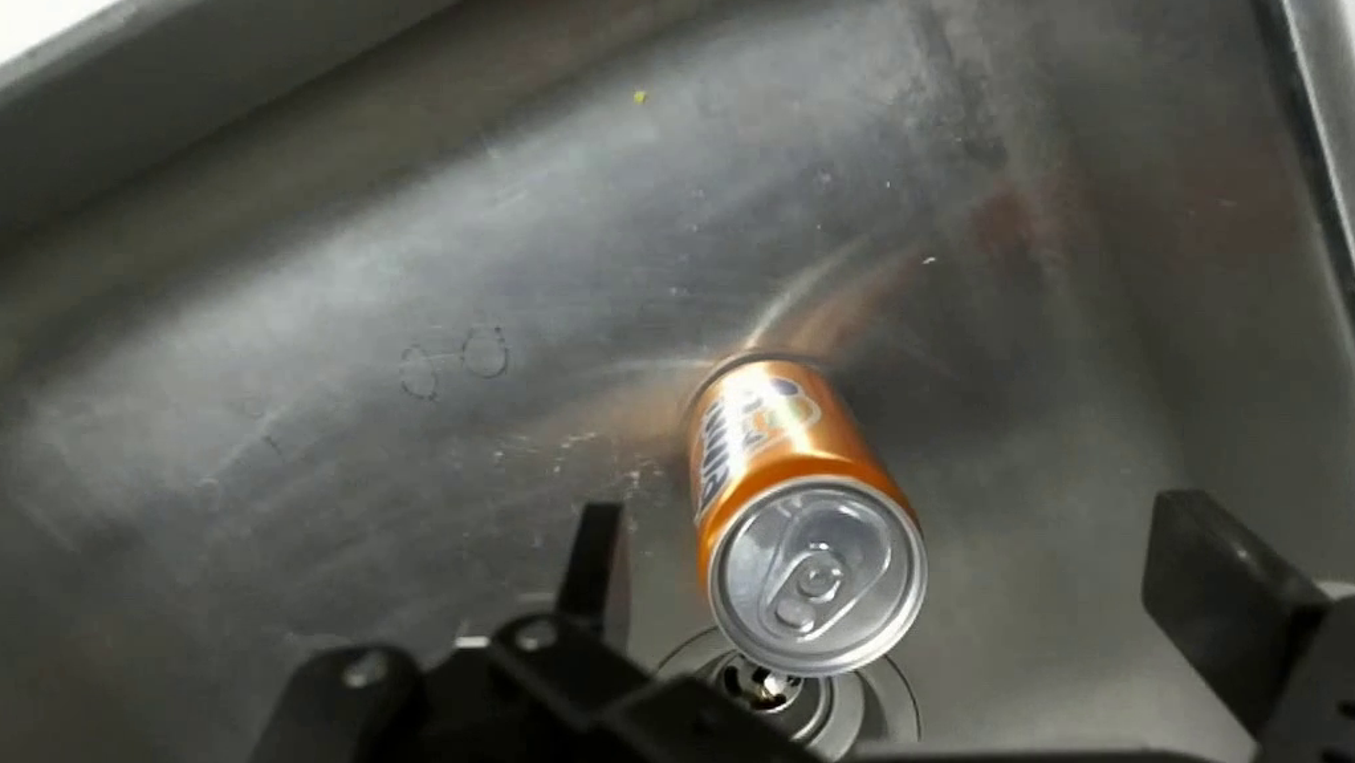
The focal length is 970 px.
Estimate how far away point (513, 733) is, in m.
0.107
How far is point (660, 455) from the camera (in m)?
0.337
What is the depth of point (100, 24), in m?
0.175
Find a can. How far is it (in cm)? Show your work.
Location: (810, 544)
Endpoints: (697, 527), (908, 505)
Size in the image = √((908 - 697)² + (527 - 505)²) = 212 px
Real size ≈ 5.2 cm
Depth = focal length × real size / size in the image = 970 × 5.2 / 212 = 23.8 cm
